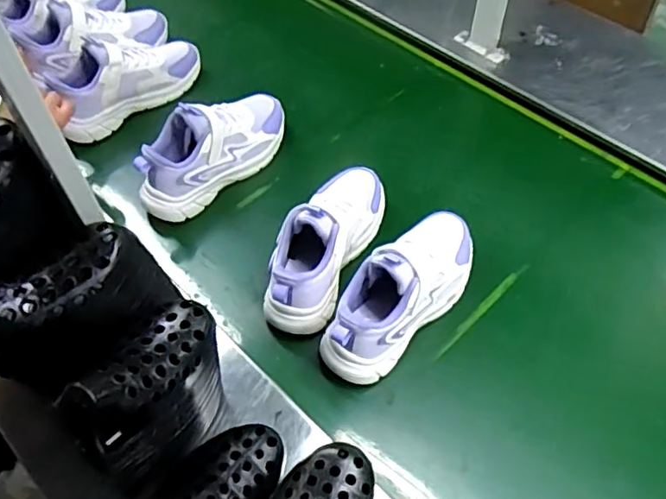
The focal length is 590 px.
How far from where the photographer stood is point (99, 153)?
911mm

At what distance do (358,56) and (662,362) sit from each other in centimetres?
63.9

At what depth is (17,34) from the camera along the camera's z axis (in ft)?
2.896

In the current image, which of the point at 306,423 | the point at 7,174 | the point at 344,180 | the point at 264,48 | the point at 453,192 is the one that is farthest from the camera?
the point at 264,48

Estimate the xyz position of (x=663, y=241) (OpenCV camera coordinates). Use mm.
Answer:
(424, -10, 765)

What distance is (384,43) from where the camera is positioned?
996mm

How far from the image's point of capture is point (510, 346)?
0.681 metres

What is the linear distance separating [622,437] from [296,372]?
34.6cm

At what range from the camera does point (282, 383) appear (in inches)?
25.60

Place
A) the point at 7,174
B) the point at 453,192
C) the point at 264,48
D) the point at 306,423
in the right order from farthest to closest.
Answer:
the point at 264,48 → the point at 453,192 → the point at 306,423 → the point at 7,174

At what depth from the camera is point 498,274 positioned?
0.743 metres

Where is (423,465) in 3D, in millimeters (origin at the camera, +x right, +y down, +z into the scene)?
(93, 222, 608)

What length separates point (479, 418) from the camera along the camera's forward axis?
636mm

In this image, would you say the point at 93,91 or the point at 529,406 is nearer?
the point at 529,406

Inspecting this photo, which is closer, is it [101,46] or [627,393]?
[627,393]

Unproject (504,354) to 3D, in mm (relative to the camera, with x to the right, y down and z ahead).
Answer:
(195, 119, 676)

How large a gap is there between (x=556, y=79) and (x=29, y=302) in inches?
30.94

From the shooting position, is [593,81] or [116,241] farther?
[593,81]

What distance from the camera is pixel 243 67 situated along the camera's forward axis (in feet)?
3.206

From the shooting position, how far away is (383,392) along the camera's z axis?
25.85 inches

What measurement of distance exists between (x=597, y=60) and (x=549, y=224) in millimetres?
311

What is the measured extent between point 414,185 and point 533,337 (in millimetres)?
271

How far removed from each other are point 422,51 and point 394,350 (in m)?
0.545
